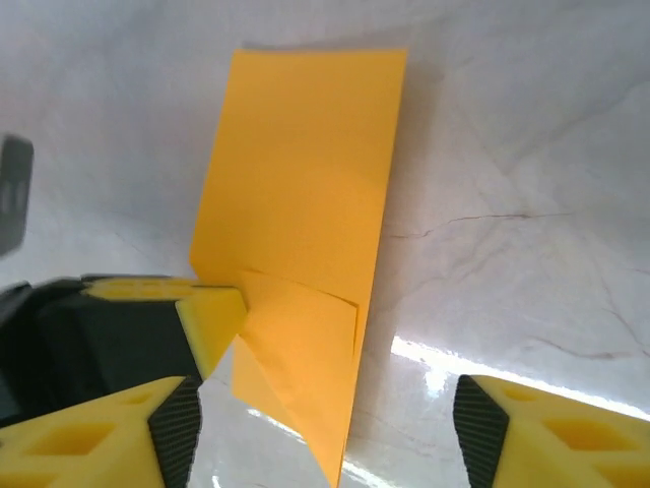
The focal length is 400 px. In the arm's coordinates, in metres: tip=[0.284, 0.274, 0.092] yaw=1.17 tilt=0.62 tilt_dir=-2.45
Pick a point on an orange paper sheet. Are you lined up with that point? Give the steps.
Orange paper sheet: at (291, 208)
Where the gripper would land if it went straight down: (436, 297)
Error right in the image ≈ -0.066 m
Error up in the image ≈ 0.034 m
Image right, in the arm's axes = (cos(yaw), sin(yaw)) = (cos(1.17), sin(1.17)) = (0.390, 0.921)
Image up, in the arm's axes = (-sin(yaw), cos(yaw)) = (-0.921, 0.390)
Move = error right * image right + error up * image up = -0.066 * (0.390, 0.921) + 0.034 * (-0.921, 0.390) = (-0.057, -0.048) m
Target = tip + move = (0.284, 0.274) + (-0.057, -0.048) = (0.227, 0.226) m
Distance to move = sqrt((-0.057)^2 + (-0.048)^2) = 0.075 m
Lined up (within 0.02 m)? 0.075 >= 0.02, so no
